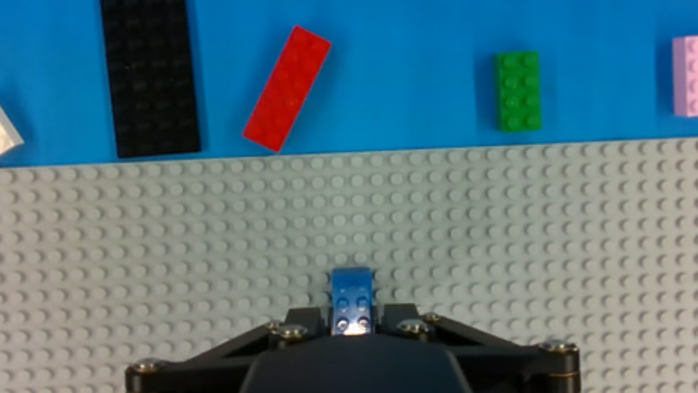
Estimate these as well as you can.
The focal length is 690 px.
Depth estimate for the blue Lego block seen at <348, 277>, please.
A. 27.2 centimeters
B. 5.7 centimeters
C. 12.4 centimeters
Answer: A. 27.2 centimeters
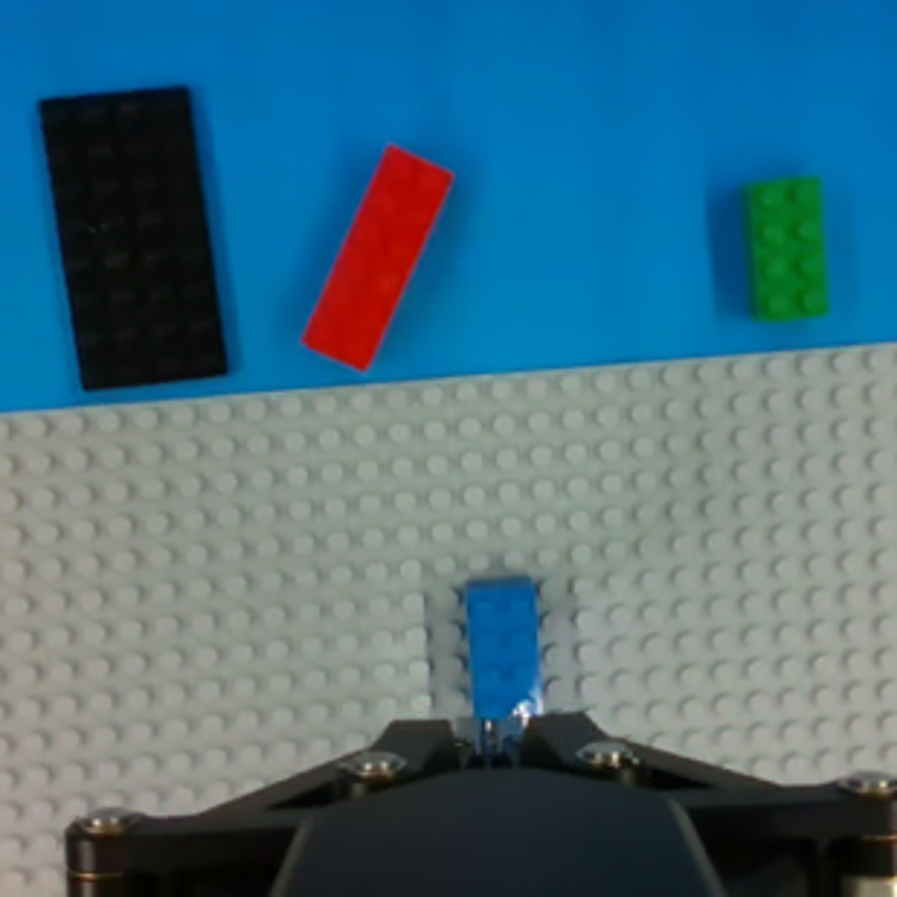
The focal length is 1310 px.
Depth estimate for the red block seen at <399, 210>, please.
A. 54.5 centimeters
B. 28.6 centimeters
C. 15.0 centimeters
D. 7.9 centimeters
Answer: B. 28.6 centimeters
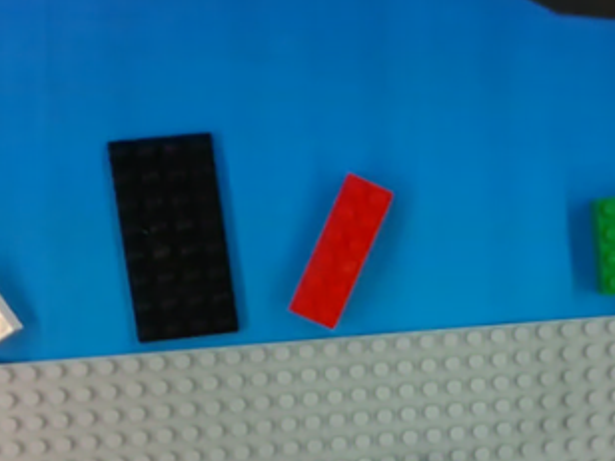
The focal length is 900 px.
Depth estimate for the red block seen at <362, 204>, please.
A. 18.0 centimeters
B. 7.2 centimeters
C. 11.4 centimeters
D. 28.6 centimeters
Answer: D. 28.6 centimeters
